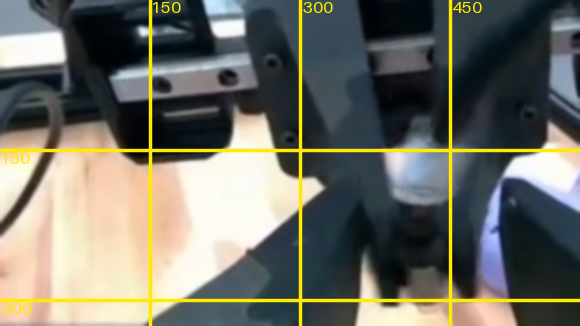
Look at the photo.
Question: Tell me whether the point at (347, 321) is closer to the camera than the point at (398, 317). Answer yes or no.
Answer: yes

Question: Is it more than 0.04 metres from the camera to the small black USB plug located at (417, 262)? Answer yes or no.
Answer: yes

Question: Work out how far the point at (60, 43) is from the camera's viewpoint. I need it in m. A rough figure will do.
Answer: 0.60 metres

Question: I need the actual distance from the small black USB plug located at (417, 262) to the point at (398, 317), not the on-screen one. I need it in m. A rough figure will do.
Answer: 0.25 metres

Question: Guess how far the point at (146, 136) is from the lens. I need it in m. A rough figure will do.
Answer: 0.20 metres

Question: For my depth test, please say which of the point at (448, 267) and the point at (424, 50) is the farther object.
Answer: the point at (424, 50)

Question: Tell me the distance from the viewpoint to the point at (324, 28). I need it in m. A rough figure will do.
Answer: 0.15 metres

